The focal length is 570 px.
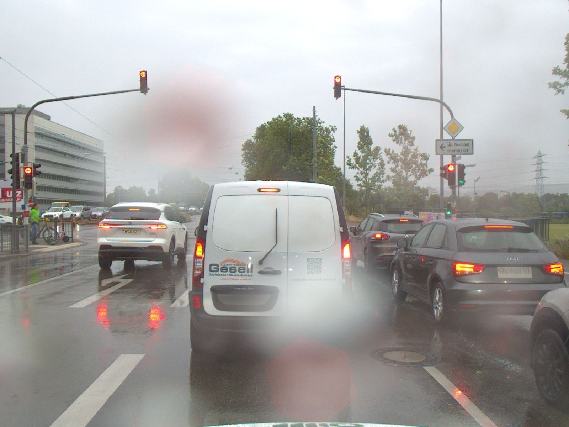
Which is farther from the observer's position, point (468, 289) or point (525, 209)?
point (525, 209)

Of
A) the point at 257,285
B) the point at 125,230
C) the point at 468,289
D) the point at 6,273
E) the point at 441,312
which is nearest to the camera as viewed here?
the point at 257,285

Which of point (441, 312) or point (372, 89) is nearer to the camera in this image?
point (441, 312)

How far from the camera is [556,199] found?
2208cm

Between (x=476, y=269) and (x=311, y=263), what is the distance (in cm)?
286

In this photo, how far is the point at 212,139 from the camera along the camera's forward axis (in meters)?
5.86

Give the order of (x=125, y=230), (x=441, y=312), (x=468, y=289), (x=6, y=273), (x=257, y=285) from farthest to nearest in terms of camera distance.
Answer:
(x=6, y=273) > (x=125, y=230) > (x=441, y=312) > (x=468, y=289) > (x=257, y=285)

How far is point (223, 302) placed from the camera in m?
5.61

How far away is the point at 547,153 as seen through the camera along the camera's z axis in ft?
72.3

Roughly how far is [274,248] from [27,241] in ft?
55.1

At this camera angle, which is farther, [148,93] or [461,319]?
[148,93]

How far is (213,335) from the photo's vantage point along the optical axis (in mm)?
5651

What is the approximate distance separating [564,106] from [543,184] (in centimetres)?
292

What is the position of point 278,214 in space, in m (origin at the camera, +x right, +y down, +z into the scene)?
(-0.06, 0.00, 5.77)

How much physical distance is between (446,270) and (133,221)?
8.84m

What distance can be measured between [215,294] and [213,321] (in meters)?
0.25

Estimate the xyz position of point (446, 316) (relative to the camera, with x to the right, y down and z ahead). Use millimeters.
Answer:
(2079, 1258, 7347)

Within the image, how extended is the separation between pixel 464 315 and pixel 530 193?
17.0 meters

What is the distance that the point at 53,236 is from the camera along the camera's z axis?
927 inches

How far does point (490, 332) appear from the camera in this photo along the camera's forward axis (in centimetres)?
718

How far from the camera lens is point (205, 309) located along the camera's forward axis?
18.6 ft

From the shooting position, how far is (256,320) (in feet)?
18.6

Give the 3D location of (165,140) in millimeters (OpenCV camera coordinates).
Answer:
(-2956, -1724, 14297)
